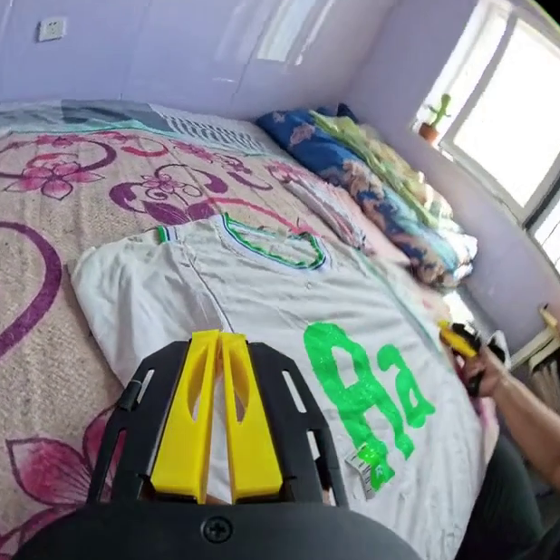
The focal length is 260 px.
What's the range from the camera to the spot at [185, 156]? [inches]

27.5 in

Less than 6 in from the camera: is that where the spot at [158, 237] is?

No

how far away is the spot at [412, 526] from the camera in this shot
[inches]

8.7 in

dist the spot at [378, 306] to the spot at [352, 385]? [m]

0.278 m

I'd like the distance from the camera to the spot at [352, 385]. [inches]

13.8 in

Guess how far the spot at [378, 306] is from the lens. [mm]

584 mm

